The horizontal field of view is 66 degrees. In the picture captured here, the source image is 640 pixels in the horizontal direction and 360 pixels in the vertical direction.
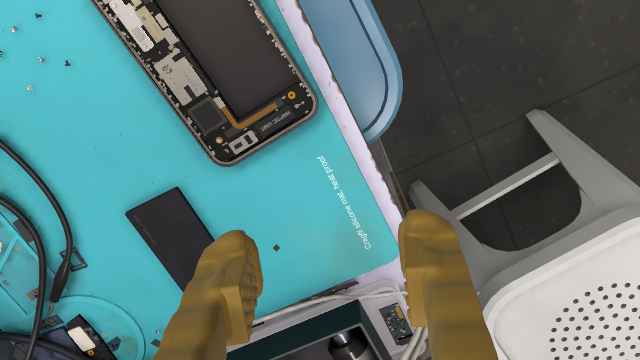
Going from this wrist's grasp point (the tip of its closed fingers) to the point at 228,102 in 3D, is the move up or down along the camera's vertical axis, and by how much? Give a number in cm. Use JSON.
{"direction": "up", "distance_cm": 7.0}

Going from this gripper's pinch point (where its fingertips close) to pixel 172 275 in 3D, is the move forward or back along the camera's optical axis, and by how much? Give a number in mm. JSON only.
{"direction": "forward", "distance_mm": 146}

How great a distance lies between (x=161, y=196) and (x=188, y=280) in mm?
60

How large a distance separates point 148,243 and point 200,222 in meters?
0.036

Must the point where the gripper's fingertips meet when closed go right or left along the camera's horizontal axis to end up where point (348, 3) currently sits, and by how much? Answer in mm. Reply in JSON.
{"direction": "right", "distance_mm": 29}

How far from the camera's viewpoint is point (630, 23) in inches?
39.35

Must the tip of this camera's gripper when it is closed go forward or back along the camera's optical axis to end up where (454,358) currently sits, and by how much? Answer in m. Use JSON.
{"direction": "back", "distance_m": 0.077}

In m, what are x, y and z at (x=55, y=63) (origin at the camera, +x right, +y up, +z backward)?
(-0.144, 0.063, -0.269)

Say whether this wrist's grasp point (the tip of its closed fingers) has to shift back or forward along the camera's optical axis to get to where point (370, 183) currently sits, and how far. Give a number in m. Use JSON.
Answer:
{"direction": "forward", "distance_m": 0.131}

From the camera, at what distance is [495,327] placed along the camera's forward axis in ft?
2.429

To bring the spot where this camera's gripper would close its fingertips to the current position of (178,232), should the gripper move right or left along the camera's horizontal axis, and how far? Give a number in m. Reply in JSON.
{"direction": "left", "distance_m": 0.091}

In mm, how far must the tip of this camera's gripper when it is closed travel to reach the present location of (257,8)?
144

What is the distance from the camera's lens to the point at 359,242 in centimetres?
31.5

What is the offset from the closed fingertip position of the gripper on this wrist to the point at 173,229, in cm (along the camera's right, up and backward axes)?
(-9.3, -0.4, -13.3)

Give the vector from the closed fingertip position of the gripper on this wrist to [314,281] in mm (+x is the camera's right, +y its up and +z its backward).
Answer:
(-7, -40, -154)

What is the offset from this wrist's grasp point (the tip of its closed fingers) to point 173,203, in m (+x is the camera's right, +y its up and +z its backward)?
(-0.091, 0.012, -0.126)

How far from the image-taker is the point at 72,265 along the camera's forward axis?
1.043 feet

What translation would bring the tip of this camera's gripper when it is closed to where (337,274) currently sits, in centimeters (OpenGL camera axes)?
(0.8, -3.5, -15.2)

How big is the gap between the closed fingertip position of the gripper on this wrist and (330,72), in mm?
135

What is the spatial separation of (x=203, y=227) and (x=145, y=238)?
0.122ft
